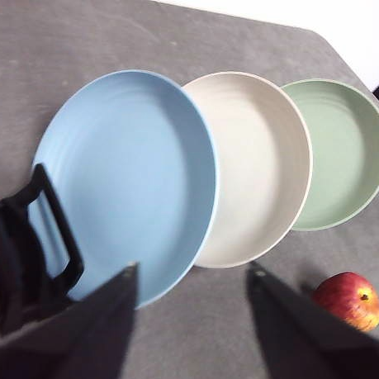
The blue plate at (126,177) — left of the gripper or not? Return a boolean.
Answer:
True
Measured only along the gripper's pointing direction, how far away from the fingertips is the blue plate at (126,177)? Answer in a sentence.
Answer:
The blue plate at (126,177) lies ahead of the gripper tips, along the gripper axis, by 8.2 in.
